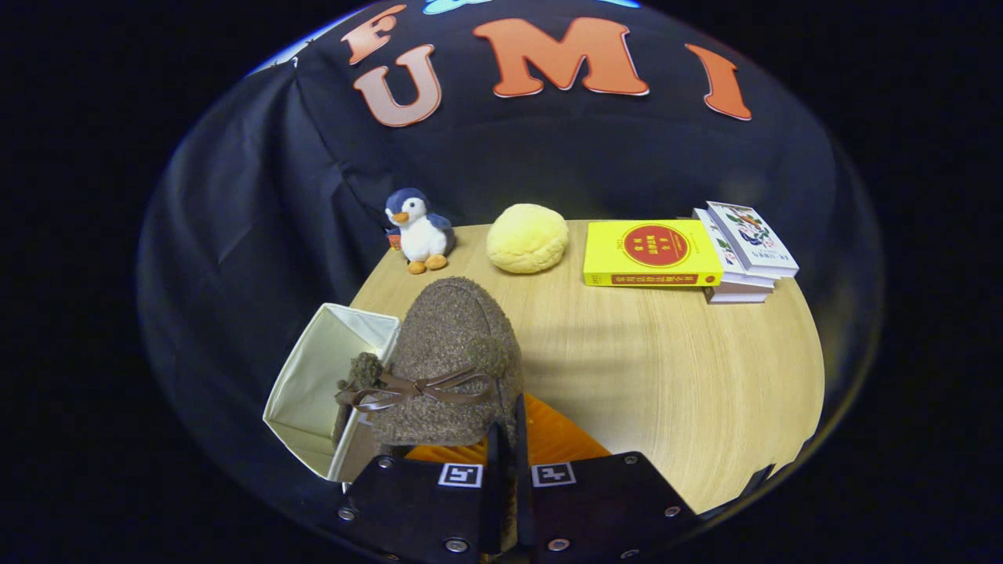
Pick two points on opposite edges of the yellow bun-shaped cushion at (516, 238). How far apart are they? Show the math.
Real size: about 16.4 cm
Opposite edges: (486, 238), (569, 238)
Size in the image = 569 - 486 = 83 px
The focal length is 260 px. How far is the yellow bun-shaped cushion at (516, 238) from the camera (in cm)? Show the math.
Distance = focal length * real size / size in the image = 260 * 16.4 / 83 = 51.4 cm
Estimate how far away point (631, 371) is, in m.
0.35
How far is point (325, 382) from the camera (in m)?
0.33
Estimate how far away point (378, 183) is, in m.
0.81
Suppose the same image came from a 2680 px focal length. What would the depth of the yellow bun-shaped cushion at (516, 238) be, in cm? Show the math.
Distance = focal length * real size / size in the image = 2680 * 16.4 / 83 = 529.5 cm
